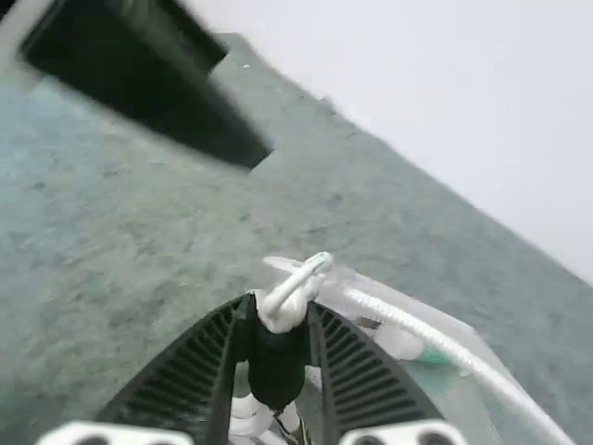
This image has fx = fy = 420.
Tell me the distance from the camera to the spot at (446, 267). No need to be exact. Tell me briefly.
I'd estimate 38cm.

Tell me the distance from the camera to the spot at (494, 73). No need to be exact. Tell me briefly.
I'd estimate 43cm.

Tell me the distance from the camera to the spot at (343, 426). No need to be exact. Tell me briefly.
I'd estimate 8cm.

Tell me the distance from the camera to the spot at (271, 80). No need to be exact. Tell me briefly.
I'd estimate 57cm.

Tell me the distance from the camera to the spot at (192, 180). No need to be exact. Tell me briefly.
I'd estimate 37cm.

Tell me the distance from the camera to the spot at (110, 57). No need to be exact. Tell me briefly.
I'd estimate 10cm.

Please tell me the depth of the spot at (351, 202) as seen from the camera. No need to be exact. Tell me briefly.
The depth is 41cm.

